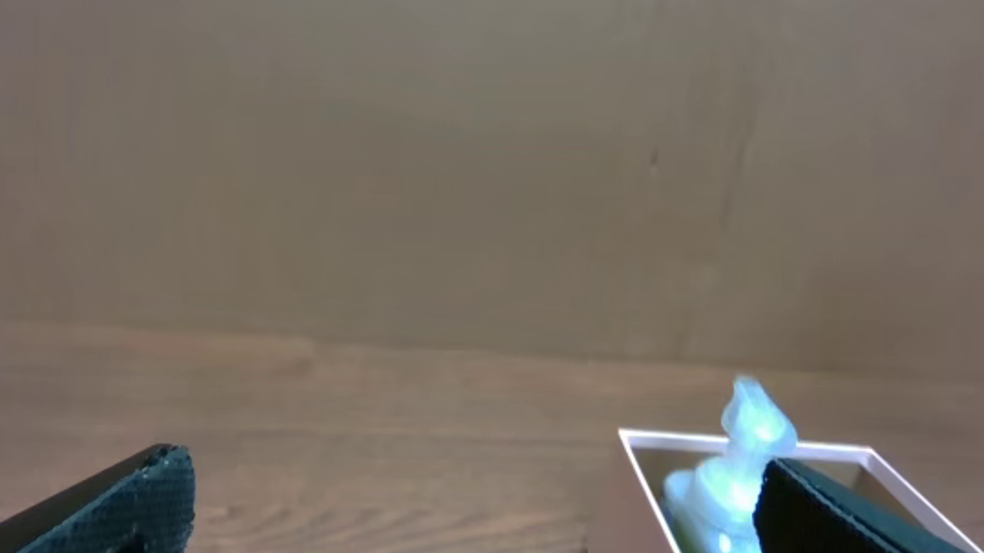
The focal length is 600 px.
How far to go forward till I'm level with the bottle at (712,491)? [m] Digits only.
0.157
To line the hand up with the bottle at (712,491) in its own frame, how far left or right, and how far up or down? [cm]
right by 12.7 and down by 16.8
